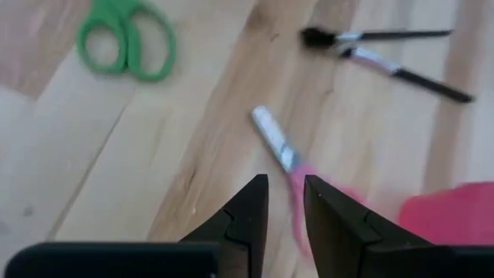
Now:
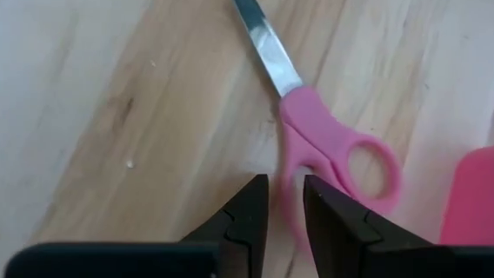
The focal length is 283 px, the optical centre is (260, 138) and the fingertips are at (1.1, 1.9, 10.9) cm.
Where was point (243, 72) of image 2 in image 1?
[260, 155]
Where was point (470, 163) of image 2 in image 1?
[410, 206]
